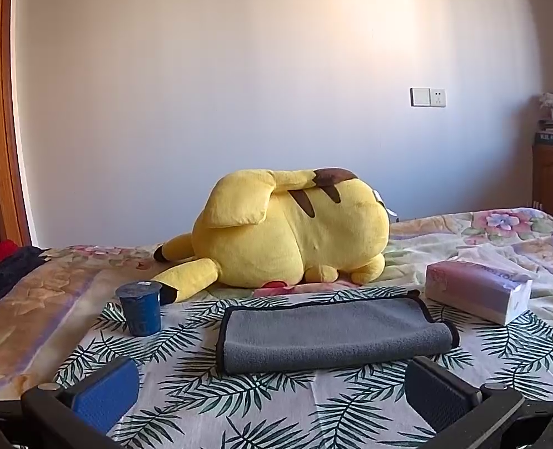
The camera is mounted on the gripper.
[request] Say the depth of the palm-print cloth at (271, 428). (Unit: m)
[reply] 0.360 m
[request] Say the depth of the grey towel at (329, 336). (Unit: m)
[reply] 0.517 m
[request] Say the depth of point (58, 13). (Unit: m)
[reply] 1.601 m
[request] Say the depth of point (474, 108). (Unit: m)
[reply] 1.764 m
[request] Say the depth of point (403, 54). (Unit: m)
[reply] 1.718 m
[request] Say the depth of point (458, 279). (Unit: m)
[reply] 0.580 m
